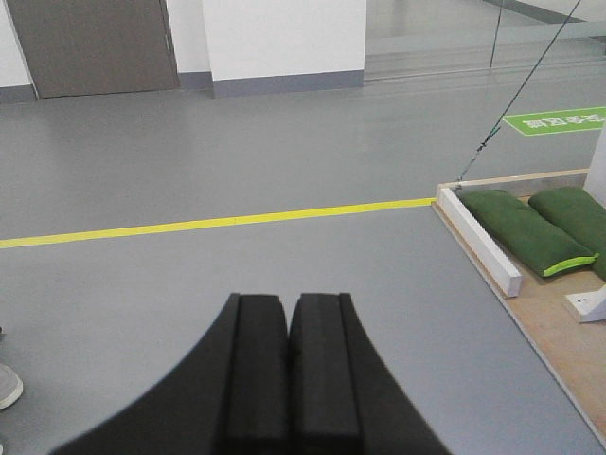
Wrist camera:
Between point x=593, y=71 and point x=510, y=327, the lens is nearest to point x=510, y=327.
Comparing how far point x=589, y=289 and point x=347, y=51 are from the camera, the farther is point x=347, y=51.
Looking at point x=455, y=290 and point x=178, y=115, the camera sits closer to point x=455, y=290.
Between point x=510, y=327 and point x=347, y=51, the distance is 209 cm.
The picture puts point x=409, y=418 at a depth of 9 cm.
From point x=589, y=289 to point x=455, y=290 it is 36 cm.
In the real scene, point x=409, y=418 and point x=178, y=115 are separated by 280 cm, point to point.
